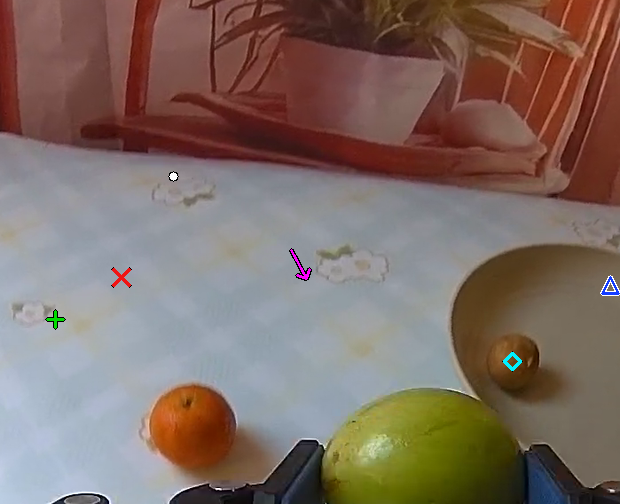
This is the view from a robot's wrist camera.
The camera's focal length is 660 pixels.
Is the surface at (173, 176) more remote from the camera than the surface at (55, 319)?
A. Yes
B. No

A

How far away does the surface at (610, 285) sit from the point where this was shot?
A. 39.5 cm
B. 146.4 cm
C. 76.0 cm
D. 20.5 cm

A

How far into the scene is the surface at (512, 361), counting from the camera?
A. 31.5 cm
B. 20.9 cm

A

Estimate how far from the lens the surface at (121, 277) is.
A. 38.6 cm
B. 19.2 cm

A

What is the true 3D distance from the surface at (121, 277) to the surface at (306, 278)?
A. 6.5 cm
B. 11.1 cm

B

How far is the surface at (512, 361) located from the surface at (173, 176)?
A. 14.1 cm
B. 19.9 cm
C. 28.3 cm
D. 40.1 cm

C

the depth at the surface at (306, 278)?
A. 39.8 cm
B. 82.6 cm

A

